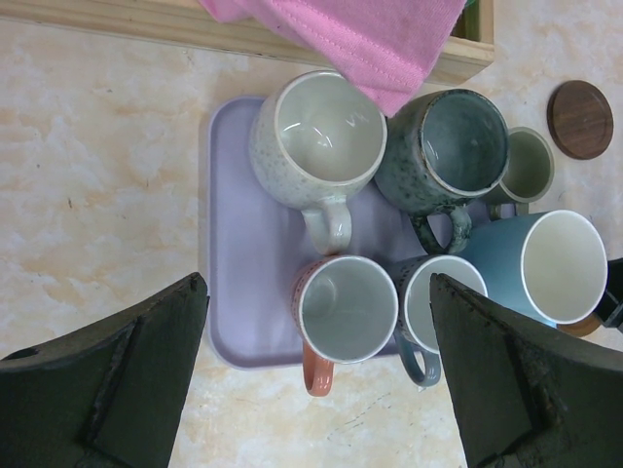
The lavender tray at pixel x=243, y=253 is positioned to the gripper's left.
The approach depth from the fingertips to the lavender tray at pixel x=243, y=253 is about 4.2 inches.
